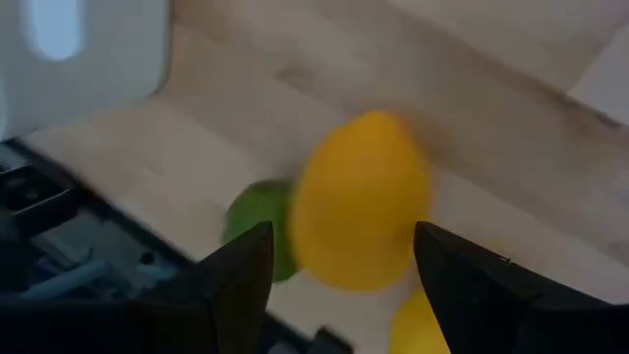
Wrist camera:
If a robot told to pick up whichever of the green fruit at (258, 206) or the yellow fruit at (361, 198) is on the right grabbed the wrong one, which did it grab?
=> the green fruit
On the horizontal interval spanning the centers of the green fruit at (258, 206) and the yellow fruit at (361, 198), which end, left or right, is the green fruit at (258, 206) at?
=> left
